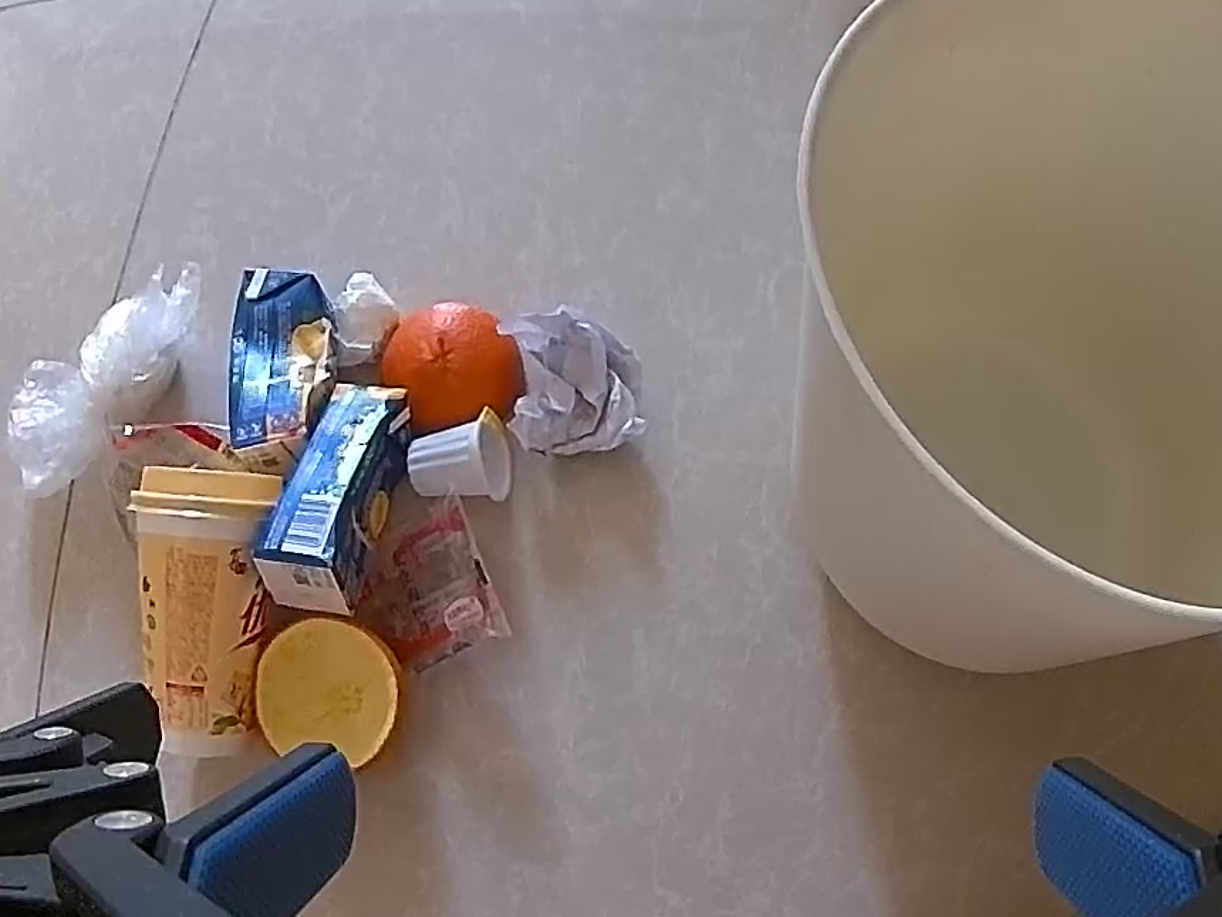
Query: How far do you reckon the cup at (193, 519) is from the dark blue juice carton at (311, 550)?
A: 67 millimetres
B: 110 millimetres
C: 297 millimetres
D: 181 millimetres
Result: A
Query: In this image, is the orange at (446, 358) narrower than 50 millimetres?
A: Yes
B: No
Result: B
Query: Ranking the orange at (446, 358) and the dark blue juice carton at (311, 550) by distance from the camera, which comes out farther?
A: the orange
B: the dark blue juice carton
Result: A
